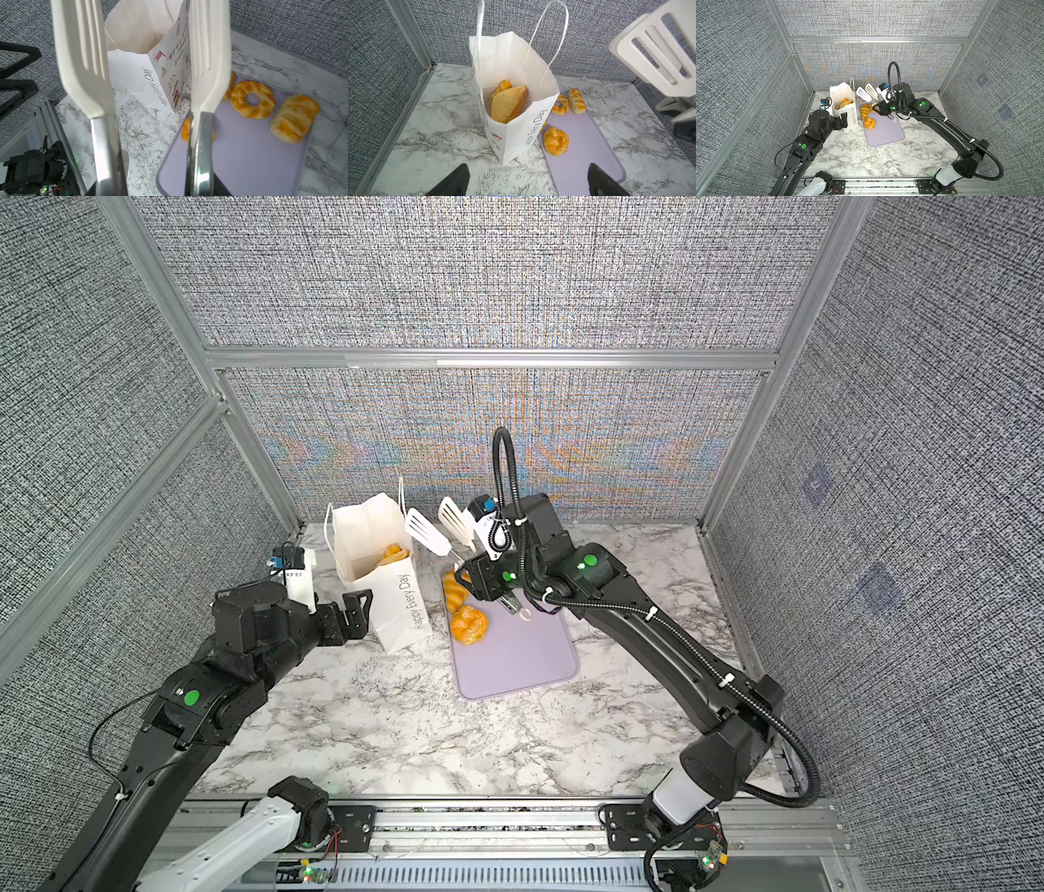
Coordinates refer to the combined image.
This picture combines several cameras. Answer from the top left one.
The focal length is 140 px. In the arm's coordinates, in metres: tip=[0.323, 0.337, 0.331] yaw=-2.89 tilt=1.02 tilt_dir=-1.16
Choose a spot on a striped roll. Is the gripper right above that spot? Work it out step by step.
Striped roll: pixel (294, 118)
Going straight down, the gripper lands at: (188, 169)
Error right in the image ≈ 0.247 m
Error up in the image ≈ 0.088 m
Image right, in the arm's axes = (cos(yaw), sin(yaw)) = (cos(-2.89), sin(-2.89)) = (-0.969, -0.249)
Image up, in the arm's axes = (-sin(yaw), cos(yaw)) = (0.249, -0.969)
Move = error right · image right + error up · image up = 0.247 · (-0.969, -0.249) + 0.088 · (0.249, -0.969) = (-0.217, -0.147) m
Target = tip + move = (0.323, 0.337) + (-0.217, -0.147) = (0.106, 0.190) m
Length of the move = √((-0.217)² + (-0.147)²) = 0.262 m
Lined up (within 0.02 m)? 0.262 ≥ 0.02, so no
